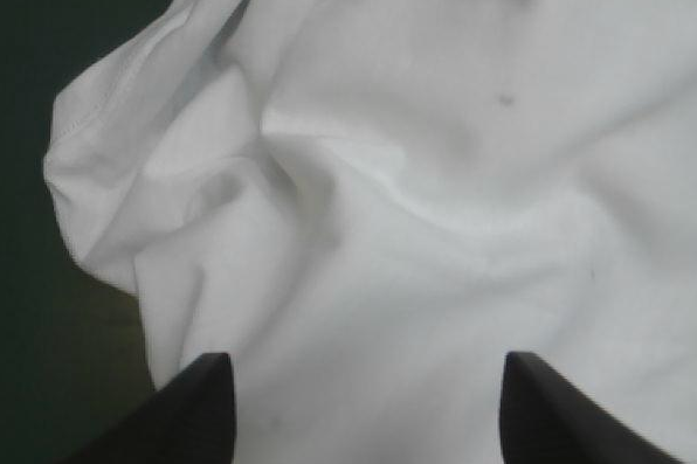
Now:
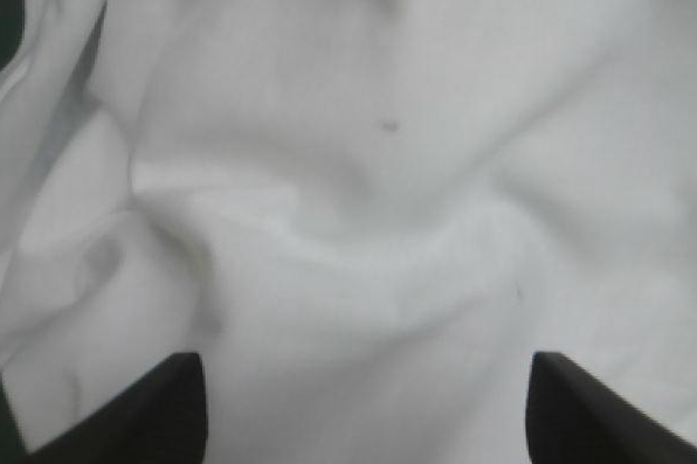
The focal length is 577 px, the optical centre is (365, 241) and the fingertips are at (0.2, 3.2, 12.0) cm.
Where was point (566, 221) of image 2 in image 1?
[636, 221]
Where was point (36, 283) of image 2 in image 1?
[154, 204]
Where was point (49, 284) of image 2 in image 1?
[164, 207]
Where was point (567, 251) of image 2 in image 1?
[634, 248]
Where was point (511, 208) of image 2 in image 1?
[592, 201]
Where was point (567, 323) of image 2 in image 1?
[627, 312]
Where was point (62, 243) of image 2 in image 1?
[181, 175]
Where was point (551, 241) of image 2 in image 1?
[624, 236]
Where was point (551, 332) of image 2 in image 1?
[610, 317]
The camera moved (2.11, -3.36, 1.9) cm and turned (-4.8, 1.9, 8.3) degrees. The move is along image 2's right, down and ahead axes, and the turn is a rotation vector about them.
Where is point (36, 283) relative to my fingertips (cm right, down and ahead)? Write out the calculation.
In image 1: (154, 204)
Lens distortion: small
Without the rotation = (154, 204) rotated by (4.8, -1.9, -8.3) degrees = (124, 187)
Disparity in y = 187 - 283 = -96 px
Pixels from centre = 187 - 241 = -54 px
Depth = (focal length · move down - pixels from centre · move ahead) / disparity = (577 · (-3.36) - (-54) · 1.9) / (-96) = (-1938.72 - (-102.6)) / (-96) = -1836.12 / (-96) = 19.1 cm
Right of the camera = (x - centre x) · depth / focal length = (36 - 365) · 19.1 / 577 = -10.9 cm
Down from the camera = (y - centre y) · depth / focal length = (283 - 241) · 19.1 / 577 = 1.4 cm
Offset = (right, down, depth) - fingertips = (-10.9, 1.4, 19.1) - (0.2, 3.2, 12.0) = (-11.1, -1.8, 7.1) cm
Between the fingers? no
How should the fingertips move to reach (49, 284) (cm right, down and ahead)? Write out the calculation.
In image 1: (164, 207)
Lens distortion: small
Without the rotation = (164, 207) rotated by (4.8, -1.9, -8.3) degrees = (135, 189)
Disparity in y = 189 - 284 = -95 px
Pixels from centre = 189 - 241 = -52 px
Depth = (focal length · move down - pixels from centre · move ahead) / disparity = (577 · (-3.36) - (-52) · 1.9) / (-95) = (-1938.72 - (-98.8)) / (-95) = -1839.92 / (-95) = 19.4 cm
Right of the camera = (x - centre x) · depth / focal length = (49 - 365) · 19.4 / 577 = -10.6 cm
Down from the camera = (y - centre y) · depth / focal length = (284 - 241) · 19.4 / 577 = 1.4 cm
Offset = (right, down, depth) - fingertips = (-10.6, 1.4, 19.4) - (0.2, 3.2, 12.0) = (-10.8, -1.8, 7.4) cm
Between the fingers? no
